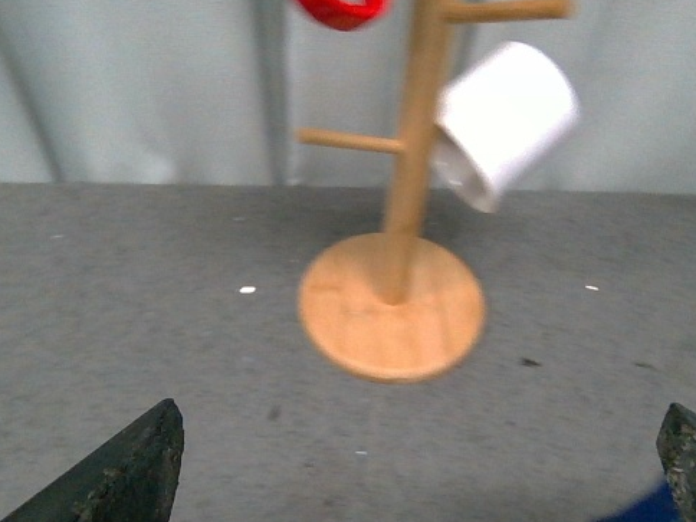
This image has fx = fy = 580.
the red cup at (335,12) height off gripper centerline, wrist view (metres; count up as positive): +0.061
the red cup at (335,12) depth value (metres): 0.184
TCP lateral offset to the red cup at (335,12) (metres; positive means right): -0.018
